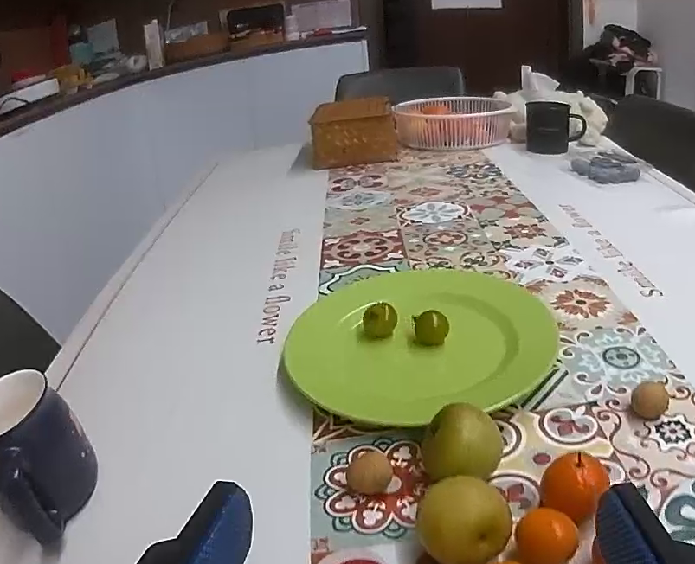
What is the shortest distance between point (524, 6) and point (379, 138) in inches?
69.72

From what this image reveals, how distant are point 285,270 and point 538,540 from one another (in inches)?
17.47

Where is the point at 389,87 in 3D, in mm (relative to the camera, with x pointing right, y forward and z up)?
(103, 1432, 550)

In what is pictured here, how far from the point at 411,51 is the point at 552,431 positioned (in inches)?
90.81

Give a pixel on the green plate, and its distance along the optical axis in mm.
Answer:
(498, 357), 401 mm

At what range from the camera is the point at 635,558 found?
7.9 centimetres

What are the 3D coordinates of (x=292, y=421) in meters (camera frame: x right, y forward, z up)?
(-0.041, 0.380, -0.101)

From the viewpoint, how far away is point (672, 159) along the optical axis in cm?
82.1

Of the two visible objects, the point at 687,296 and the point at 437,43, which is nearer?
the point at 687,296

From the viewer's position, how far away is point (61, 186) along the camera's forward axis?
133.4cm

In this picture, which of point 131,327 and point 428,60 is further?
point 428,60

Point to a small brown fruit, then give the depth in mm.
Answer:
(370,471), 298 mm

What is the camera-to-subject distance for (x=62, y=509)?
307 millimetres

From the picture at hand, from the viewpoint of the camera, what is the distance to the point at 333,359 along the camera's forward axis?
16.75 inches

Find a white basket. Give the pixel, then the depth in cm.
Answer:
(454, 121), 98.0 cm

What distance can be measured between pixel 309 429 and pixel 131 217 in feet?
5.349

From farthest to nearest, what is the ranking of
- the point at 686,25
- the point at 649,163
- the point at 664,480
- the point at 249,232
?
1. the point at 686,25
2. the point at 649,163
3. the point at 249,232
4. the point at 664,480

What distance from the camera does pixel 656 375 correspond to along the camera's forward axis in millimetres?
359

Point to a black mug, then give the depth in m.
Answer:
[552, 127], 0.930 m

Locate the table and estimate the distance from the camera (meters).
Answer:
[221, 246], 0.718 meters

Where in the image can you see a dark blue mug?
(35,455)

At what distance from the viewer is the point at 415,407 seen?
35.2cm

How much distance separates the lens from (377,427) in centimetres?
36.1
